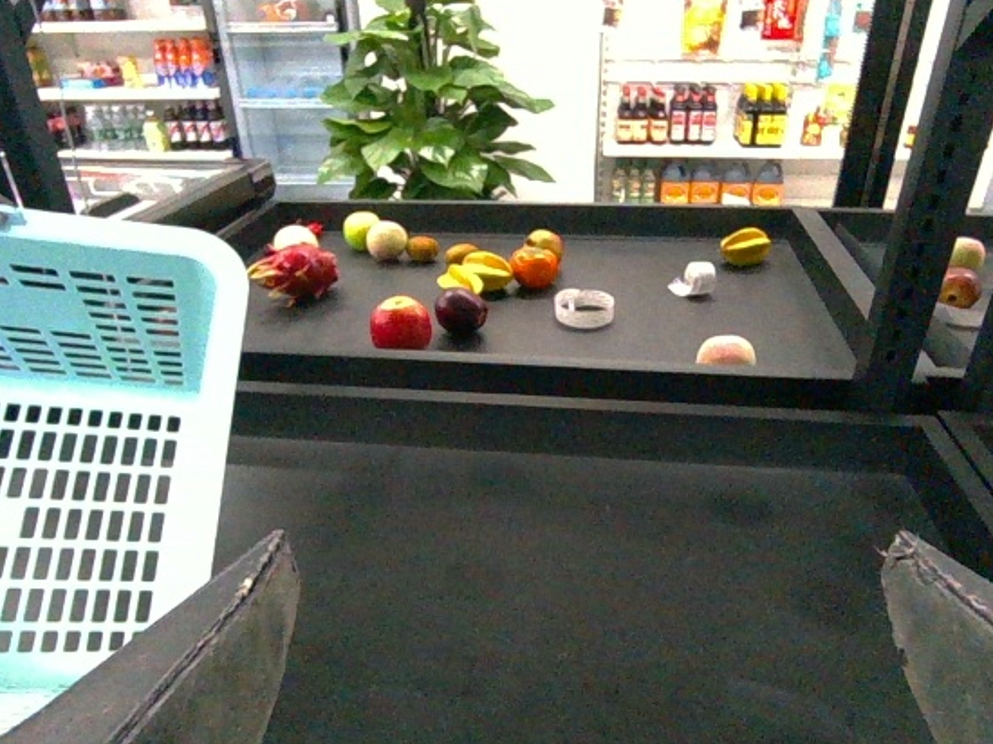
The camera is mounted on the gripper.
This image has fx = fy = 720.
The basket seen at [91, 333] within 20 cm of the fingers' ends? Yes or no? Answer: no
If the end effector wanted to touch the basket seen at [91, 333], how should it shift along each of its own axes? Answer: left 27.0 cm, down 12.0 cm and forward 31.9 cm
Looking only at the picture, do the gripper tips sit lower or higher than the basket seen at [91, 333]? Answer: lower
